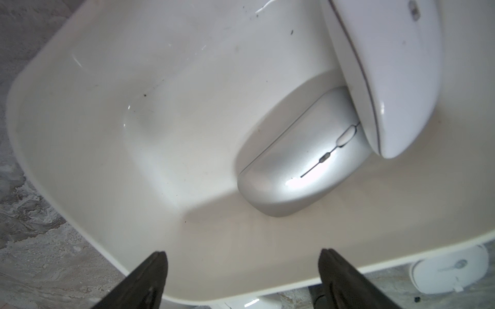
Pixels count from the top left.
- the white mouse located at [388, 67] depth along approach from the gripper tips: 3.7 cm
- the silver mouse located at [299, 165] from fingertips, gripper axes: 4.4 cm to the right, 2.2 cm up, 5.6 cm forward
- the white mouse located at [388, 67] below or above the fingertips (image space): above
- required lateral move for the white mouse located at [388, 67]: right
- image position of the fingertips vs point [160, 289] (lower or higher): higher
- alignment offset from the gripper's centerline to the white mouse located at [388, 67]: 7.5 cm to the right, 8.7 cm up
